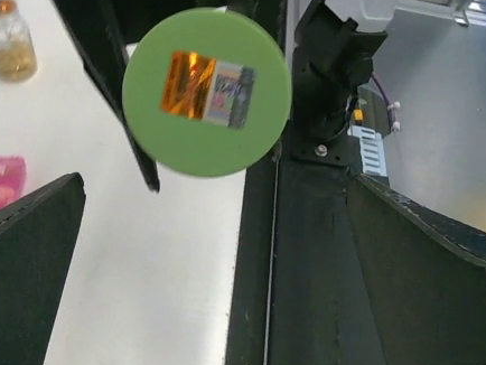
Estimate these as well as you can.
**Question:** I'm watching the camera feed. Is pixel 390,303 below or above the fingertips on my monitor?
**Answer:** Pixel 390,303 appears below the fingertips in the image.

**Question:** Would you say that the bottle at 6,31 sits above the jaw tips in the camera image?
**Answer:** Yes.

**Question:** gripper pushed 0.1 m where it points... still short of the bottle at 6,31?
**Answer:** yes

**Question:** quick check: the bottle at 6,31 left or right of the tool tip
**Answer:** Easy: left.

